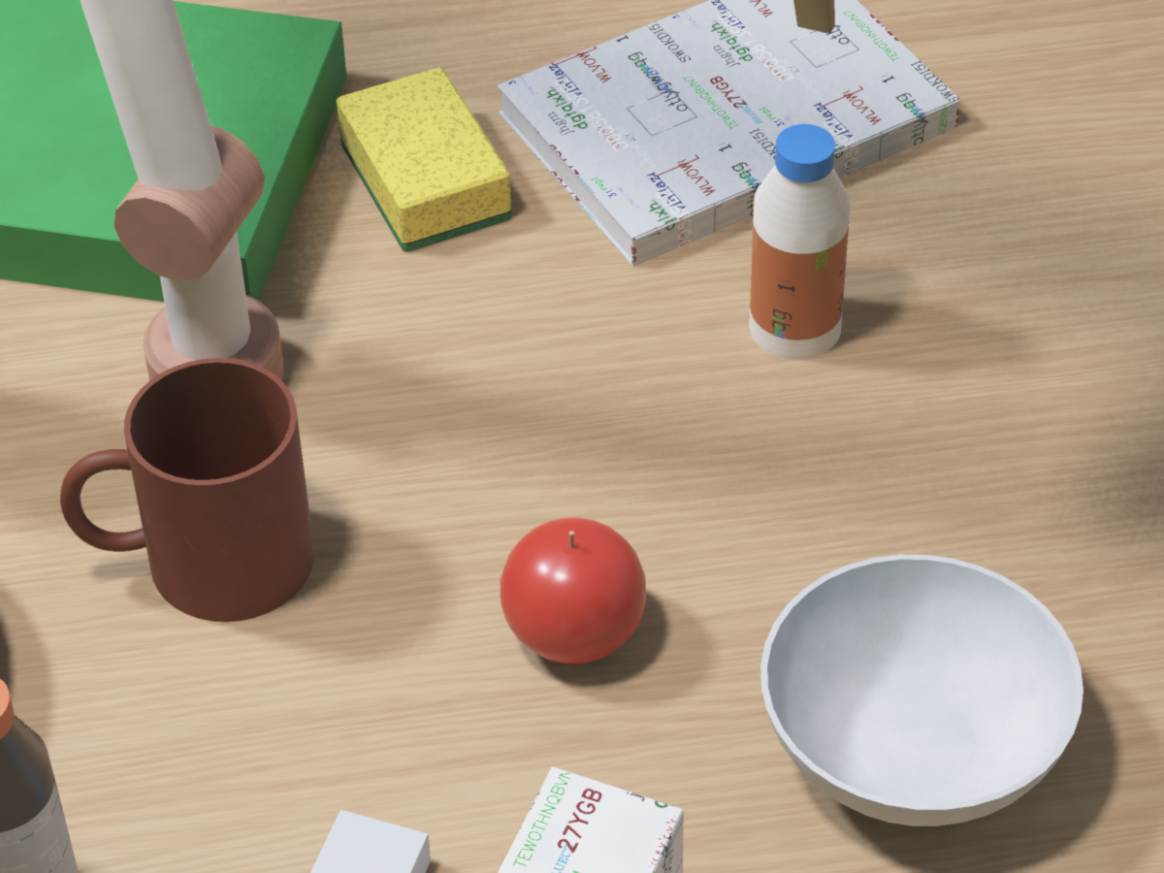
checking depth order, the book seen at (717, 113) or the spot at (705, 736) nearer the camera?
Answer: The spot at (705, 736).
Seen from the camera, which is farther off, the spot at (820, 44) or the mug seen at (214, 524)?
Answer: The spot at (820, 44).
Which is the closer of the two, the spot at (1139, 696) or the spot at (262, 83)?
Answer: The spot at (1139, 696).
